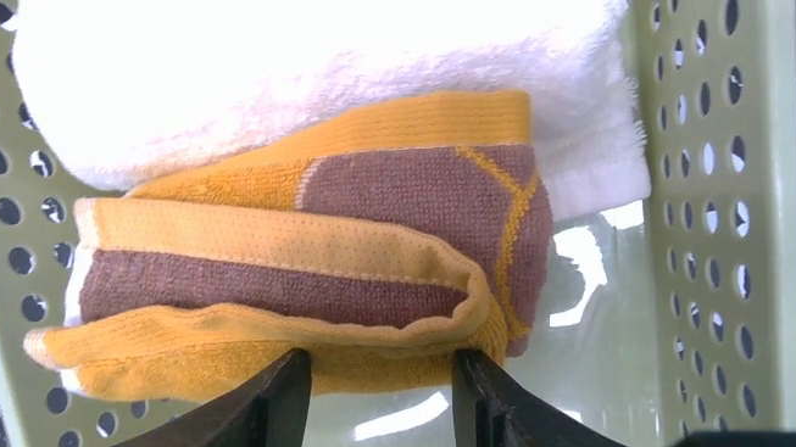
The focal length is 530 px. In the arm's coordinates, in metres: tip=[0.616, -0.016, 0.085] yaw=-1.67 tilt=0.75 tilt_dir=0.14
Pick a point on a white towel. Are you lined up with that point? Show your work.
White towel: pixel (170, 84)
Where the gripper would land, going straight down: (379, 358)
Offset right in the picture ≈ -0.058 m
Offset up in the picture ≈ 0.076 m
Picture right, in the arm's axes = (cos(yaw), sin(yaw)) = (cos(-1.67), sin(-1.67)) = (-0.099, -0.995)
Picture up, in the arm's axes = (-sin(yaw), cos(yaw)) = (0.995, -0.099)
Move = offset right × picture right + offset up × picture up = -0.058 × (-0.099, -0.995) + 0.076 × (0.995, -0.099) = (0.081, 0.050) m
Target = tip + move = (0.616, -0.016) + (0.081, 0.050) = (0.697, 0.034) m
Distance to move = √(0.081² + 0.050²) = 0.095 m
Lined up (within 0.02 m)? 0.095 ≥ 0.02, so no
